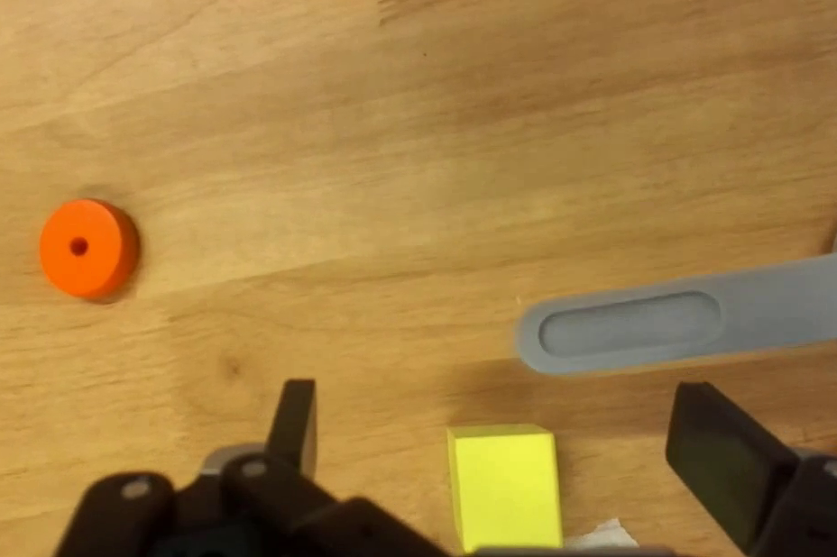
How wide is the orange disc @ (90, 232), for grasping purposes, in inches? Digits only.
1.5
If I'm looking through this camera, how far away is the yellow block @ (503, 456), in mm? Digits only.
193
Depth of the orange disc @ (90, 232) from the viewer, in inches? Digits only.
9.6
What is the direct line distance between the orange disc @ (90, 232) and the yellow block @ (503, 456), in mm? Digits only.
168
